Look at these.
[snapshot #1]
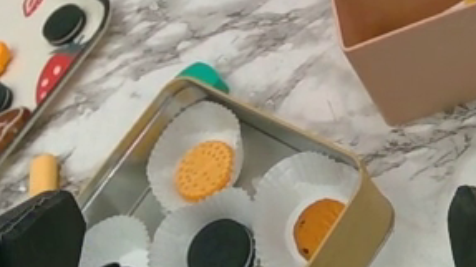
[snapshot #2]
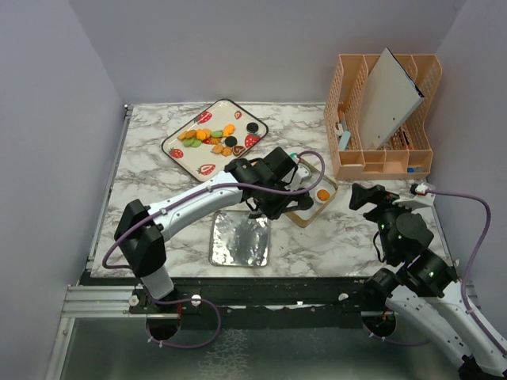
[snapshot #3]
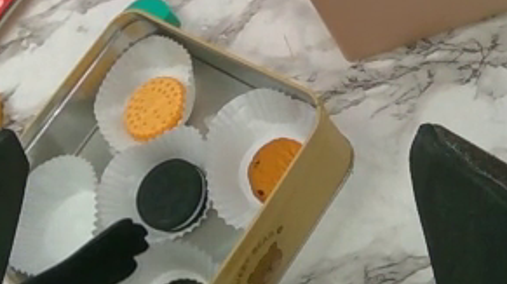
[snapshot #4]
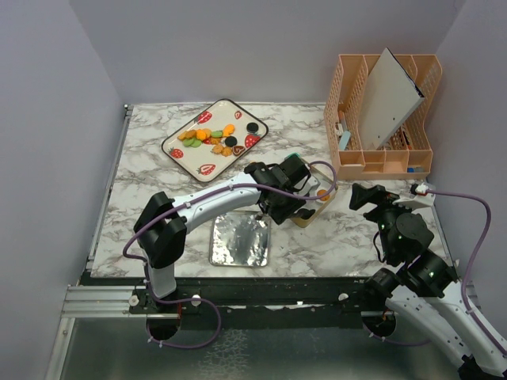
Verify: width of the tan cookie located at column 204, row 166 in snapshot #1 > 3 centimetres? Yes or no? Yes.
